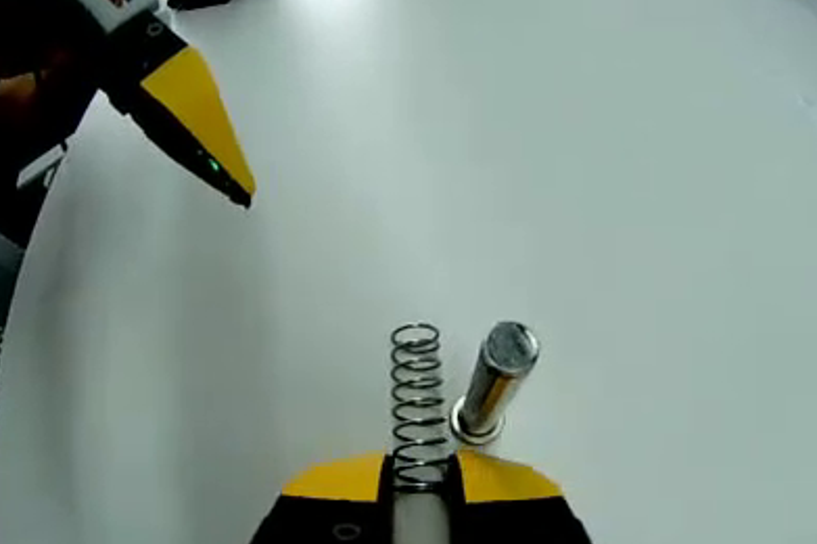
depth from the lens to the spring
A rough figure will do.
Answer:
5 inches.
